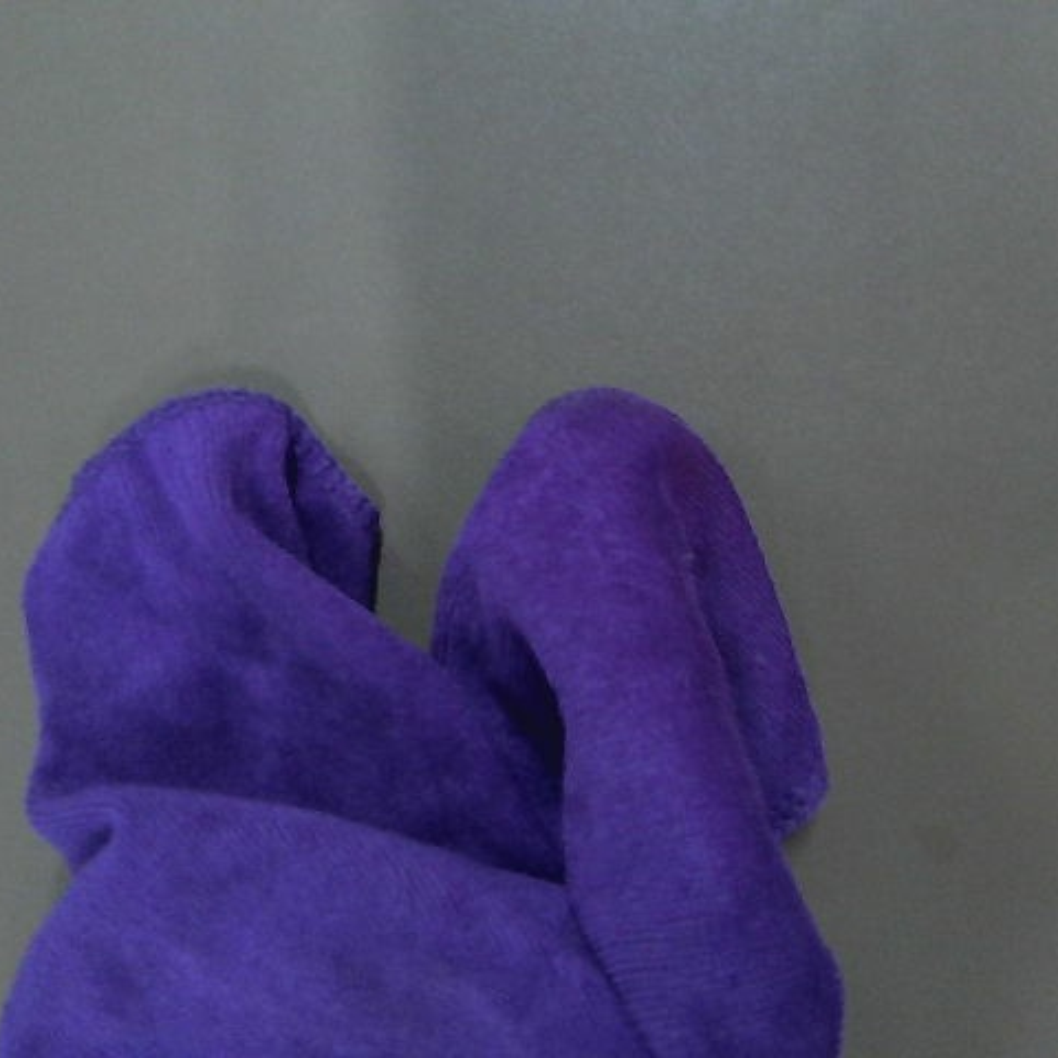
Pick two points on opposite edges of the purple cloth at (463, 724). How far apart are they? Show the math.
Physical size ≈ 14.5 cm
Endpoints: (42, 724), (814, 724)
Apparent size = 814 − 42 = 772 px
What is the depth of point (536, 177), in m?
0.195
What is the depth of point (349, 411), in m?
0.201
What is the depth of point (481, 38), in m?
0.194
